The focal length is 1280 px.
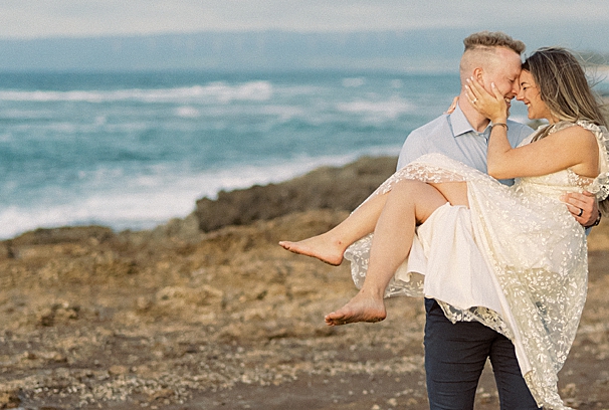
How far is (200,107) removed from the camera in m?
63.1

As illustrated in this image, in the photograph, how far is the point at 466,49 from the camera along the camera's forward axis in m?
4.32

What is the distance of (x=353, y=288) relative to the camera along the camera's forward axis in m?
12.5

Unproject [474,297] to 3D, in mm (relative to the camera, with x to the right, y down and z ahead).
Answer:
(552, 302, 4111)

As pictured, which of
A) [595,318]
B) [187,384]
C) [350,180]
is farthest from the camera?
[350,180]

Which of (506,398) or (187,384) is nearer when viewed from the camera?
(506,398)

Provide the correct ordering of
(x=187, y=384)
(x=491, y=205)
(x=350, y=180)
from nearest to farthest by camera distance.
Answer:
(x=491, y=205)
(x=187, y=384)
(x=350, y=180)

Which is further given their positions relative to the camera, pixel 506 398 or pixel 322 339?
pixel 322 339

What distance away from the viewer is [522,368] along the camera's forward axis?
413 cm

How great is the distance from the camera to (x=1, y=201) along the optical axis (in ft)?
89.8

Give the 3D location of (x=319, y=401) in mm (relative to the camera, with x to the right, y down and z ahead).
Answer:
(99, 1310, 8539)

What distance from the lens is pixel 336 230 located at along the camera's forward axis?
4.58 metres

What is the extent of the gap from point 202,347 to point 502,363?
6252 millimetres

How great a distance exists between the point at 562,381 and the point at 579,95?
500 cm

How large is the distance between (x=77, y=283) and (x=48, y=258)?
1.31 m

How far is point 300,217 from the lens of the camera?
53.2 ft

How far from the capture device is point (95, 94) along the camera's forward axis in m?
80.6

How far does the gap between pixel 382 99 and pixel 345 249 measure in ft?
231

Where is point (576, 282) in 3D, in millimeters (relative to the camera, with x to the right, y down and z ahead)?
(928, 267, 4296)

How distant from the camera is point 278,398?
28.5 ft

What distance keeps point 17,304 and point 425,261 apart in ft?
27.7

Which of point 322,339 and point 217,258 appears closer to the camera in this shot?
point 322,339

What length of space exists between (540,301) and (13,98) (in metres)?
69.8
